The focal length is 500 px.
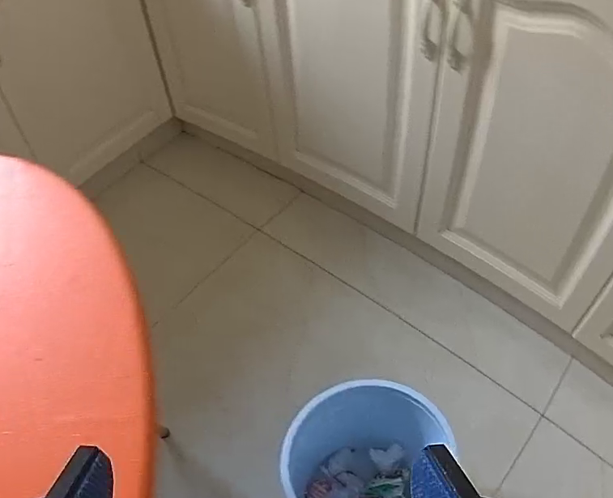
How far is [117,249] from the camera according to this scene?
0.965 ft

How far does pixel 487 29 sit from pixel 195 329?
82.9 cm

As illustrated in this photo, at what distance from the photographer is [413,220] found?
42.20 inches

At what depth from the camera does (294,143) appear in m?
1.186

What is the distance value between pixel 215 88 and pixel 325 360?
0.735m

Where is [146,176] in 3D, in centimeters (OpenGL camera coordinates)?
(-46.1, 22.2, -140.4)

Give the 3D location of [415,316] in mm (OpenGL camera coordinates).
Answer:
(237, -142, -1065)

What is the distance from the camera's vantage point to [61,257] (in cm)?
29.2

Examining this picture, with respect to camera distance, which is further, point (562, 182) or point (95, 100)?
point (95, 100)

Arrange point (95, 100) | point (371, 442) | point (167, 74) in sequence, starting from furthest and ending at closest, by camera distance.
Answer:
point (167, 74) → point (95, 100) → point (371, 442)

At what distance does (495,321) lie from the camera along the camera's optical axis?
3.440 feet

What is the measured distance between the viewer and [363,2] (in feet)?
2.543

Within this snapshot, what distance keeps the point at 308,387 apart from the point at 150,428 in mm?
779

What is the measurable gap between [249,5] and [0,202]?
0.779 meters

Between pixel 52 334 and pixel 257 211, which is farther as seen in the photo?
pixel 257 211

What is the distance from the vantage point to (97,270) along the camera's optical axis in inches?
11.14

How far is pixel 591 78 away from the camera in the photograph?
59.1cm

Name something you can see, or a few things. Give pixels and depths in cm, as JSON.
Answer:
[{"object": "blue bin", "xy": [367, 483], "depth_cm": 79.1}]
